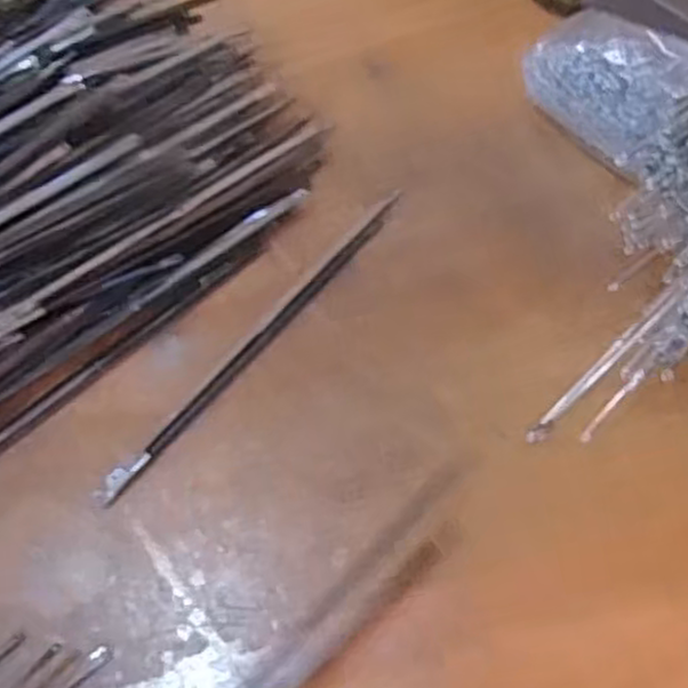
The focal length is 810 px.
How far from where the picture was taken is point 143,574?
318 millimetres

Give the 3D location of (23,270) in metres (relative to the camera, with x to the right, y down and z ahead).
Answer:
(-0.133, -0.031, 0.337)

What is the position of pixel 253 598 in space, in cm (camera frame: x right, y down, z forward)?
(-3.4, 9.5, 31.0)

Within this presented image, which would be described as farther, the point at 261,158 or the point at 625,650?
the point at 261,158

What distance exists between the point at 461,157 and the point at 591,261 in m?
0.083

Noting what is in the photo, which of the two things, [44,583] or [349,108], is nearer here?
[44,583]

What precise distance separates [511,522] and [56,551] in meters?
0.178

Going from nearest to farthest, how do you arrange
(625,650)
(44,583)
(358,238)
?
(625,650), (44,583), (358,238)

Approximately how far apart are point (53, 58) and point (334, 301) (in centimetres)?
16.0

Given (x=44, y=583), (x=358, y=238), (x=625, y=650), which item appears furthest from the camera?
(x=358, y=238)

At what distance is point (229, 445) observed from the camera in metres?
0.335

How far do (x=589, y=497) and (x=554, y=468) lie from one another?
0.016 m

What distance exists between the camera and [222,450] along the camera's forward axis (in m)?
0.334

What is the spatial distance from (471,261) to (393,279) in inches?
1.38

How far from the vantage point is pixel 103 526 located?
1.074ft

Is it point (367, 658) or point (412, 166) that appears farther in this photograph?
point (412, 166)

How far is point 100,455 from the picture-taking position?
0.339 m

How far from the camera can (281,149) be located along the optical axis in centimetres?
38.5

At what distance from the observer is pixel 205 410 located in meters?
0.343

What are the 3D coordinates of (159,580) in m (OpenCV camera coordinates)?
(-0.071, 0.090, 0.317)

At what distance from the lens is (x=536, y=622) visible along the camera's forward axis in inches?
11.69

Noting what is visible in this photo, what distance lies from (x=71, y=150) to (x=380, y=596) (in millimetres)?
228

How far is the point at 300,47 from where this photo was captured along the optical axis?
431 millimetres
